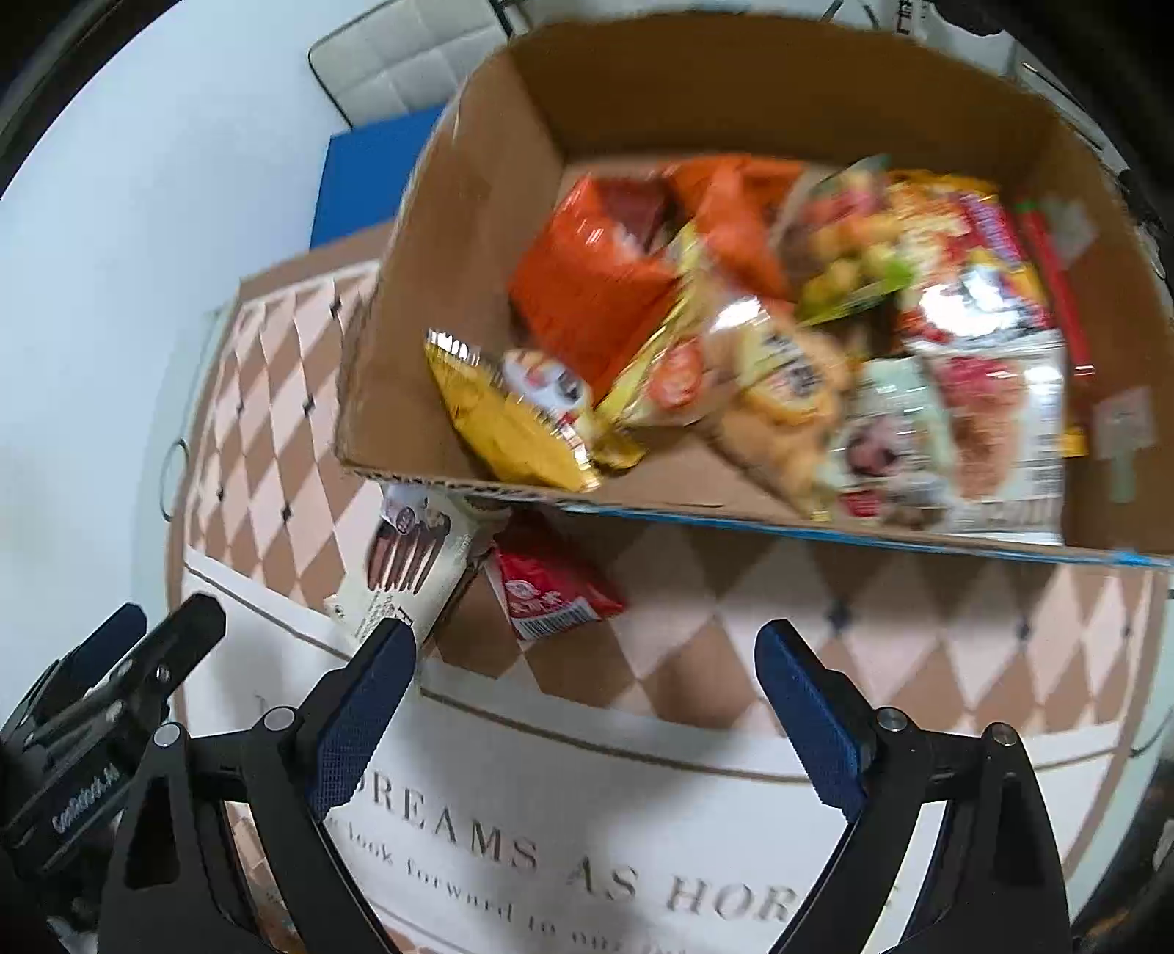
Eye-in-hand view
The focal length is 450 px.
In image terms, the vertical direction the yellow foil pouch must move to reach the small red sachet is down.
the location of the yellow foil pouch at (506, 425) relative to the white chocolate-stick packet at (405, 573), in camera left/right, up/down, forward/back: 6.4 cm to the right, 6.6 cm up and 5.7 cm back
To get the open brown cardboard box at (469, 243) to the position of the white chocolate-stick packet at (405, 573), move it in camera terms 4.1 cm to the left, 15.5 cm down and 4.2 cm forward.
